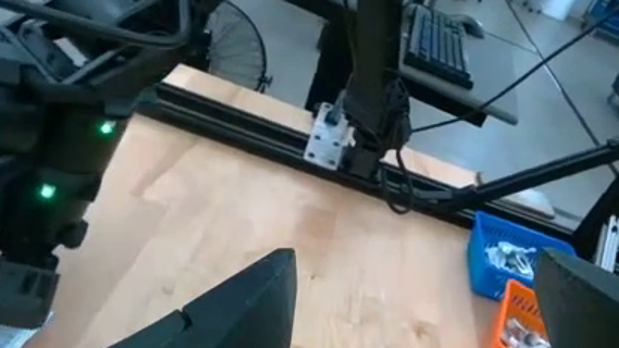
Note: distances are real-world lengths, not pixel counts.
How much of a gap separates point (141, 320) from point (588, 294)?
0.42m

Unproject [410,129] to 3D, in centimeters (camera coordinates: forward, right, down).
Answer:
(65.4, 14.0, -6.1)

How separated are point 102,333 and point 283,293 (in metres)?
0.38

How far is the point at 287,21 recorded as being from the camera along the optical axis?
3366 millimetres

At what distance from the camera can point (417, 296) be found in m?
0.56

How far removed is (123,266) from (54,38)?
23.5 centimetres

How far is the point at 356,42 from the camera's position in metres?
0.55

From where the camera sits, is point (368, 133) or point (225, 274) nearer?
point (225, 274)

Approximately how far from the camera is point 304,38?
3.23m

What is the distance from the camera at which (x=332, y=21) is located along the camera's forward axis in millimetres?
997

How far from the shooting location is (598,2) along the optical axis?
4985 millimetres

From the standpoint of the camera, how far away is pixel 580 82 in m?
4.59

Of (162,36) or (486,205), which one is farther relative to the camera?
(486,205)

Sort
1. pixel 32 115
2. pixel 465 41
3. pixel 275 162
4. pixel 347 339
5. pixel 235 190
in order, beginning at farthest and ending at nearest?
pixel 465 41
pixel 275 162
pixel 235 190
pixel 347 339
pixel 32 115

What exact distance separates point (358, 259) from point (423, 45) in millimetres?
637

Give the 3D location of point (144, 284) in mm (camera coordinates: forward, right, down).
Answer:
(473, -152, 104)

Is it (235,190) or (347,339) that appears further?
(235,190)

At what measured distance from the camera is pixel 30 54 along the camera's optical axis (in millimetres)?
308

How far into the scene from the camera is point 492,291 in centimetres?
58.0

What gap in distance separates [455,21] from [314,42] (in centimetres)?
197.9

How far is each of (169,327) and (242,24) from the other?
200.9 centimetres

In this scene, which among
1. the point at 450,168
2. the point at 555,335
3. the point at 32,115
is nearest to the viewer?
the point at 555,335

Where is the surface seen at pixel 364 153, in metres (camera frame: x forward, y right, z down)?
(0.682, 0.079, -0.029)
